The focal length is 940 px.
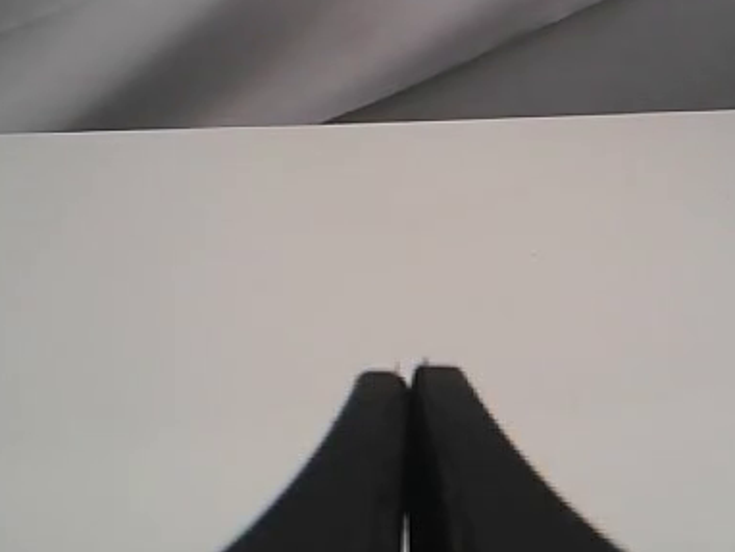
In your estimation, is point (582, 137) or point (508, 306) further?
point (582, 137)

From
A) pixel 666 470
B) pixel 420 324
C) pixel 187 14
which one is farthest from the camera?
pixel 187 14

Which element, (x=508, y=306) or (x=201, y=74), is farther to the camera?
(x=201, y=74)

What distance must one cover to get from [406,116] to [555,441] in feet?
1.661

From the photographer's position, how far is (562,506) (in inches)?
3.33

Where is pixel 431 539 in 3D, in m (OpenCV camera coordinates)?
(0.006, 0.025, 0.092)

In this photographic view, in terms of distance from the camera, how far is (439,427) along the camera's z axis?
0.099 m

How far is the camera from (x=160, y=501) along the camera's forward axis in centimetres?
37.8

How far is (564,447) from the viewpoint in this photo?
0.392 metres

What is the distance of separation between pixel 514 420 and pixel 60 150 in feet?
1.256

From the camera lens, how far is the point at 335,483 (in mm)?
88

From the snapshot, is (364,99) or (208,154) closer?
(208,154)

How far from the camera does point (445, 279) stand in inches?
19.50

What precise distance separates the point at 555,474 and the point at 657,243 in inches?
7.40

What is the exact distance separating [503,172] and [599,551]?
1.739 ft

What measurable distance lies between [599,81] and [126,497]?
609 mm

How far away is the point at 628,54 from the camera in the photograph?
824 mm

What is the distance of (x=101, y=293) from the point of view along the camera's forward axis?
49.6 centimetres

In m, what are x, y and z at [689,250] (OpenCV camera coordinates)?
(0.175, -0.014, 0.509)

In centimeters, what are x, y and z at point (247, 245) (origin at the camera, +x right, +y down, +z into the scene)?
(-6.7, -1.7, 53.1)

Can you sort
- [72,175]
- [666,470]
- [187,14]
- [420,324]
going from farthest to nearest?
[187,14] > [72,175] > [420,324] > [666,470]

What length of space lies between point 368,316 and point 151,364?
105 mm

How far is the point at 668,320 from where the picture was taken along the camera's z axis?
0.460 metres
